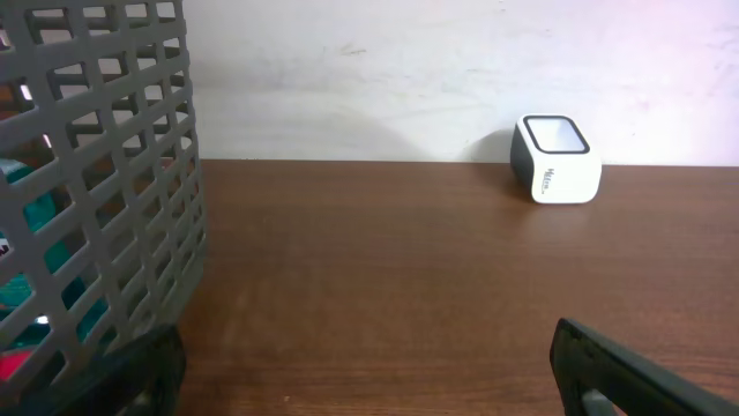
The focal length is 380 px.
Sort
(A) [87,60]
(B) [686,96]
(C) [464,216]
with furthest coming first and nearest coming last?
(B) [686,96] > (C) [464,216] > (A) [87,60]

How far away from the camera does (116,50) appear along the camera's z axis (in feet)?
0.65

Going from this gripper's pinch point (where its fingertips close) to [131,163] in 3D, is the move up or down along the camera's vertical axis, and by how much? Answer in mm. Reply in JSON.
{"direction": "up", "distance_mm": 61}

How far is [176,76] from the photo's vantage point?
27.9 centimetres

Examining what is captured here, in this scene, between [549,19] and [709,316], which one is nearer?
[709,316]

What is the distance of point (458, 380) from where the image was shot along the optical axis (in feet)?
0.92

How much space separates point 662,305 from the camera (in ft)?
1.13

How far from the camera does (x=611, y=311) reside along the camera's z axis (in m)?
0.34

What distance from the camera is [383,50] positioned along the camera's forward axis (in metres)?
0.55

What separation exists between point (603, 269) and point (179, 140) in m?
0.42

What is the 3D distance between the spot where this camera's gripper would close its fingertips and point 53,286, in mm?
161

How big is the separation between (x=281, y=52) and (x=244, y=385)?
1.526ft

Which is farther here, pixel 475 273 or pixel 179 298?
pixel 475 273

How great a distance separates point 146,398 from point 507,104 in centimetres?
60.2

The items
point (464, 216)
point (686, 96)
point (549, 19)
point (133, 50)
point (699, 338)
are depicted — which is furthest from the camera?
point (686, 96)

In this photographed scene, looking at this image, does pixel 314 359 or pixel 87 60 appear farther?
pixel 314 359

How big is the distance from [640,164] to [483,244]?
1.296 ft

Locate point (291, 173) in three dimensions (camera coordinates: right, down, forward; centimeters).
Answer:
(-12.4, -5.5, 59.1)

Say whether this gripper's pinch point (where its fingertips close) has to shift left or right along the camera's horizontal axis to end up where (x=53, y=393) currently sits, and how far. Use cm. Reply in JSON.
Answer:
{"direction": "left", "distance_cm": 5.1}

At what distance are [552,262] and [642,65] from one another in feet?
1.21

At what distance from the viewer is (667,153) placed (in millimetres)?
611

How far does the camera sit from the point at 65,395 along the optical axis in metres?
0.06

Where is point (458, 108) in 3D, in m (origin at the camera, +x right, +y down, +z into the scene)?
(0.139, -0.159, 0.590)

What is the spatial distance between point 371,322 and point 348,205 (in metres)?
0.21

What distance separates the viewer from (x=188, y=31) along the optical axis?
0.55 m

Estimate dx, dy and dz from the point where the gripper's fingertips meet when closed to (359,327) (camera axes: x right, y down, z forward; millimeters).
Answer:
(-8, 69, 228)

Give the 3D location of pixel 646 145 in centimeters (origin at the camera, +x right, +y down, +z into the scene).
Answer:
(45.0, -10.4, 60.6)
